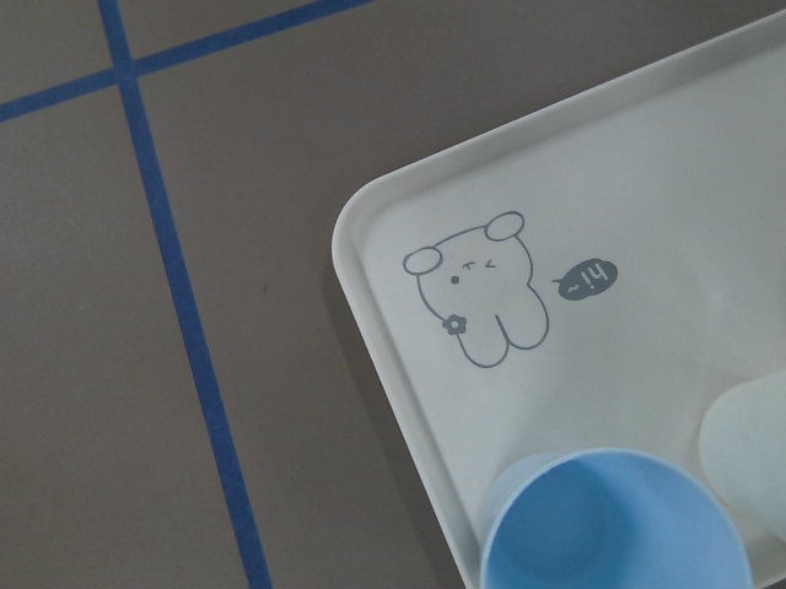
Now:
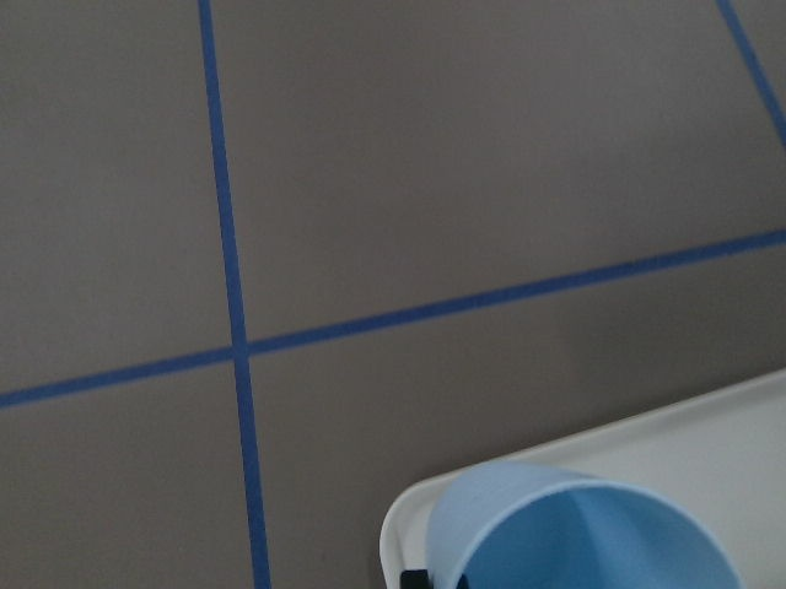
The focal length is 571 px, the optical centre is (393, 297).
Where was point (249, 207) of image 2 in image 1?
out of view
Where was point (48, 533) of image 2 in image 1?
out of view
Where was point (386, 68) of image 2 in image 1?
out of view
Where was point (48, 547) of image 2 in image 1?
out of view
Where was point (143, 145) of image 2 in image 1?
out of view
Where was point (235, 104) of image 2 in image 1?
out of view
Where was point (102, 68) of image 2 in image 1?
out of view
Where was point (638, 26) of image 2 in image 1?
out of view
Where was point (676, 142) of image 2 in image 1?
out of view
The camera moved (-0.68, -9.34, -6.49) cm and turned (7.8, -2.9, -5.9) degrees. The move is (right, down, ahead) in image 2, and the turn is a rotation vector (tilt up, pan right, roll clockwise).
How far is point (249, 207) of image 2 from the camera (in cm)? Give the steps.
Match in image 1: out of view, so can't triangulate
Depth ≈ 39.4 cm
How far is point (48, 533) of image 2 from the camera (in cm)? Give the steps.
Match in image 1: out of view, so can't triangulate
Depth ≈ 33.9 cm
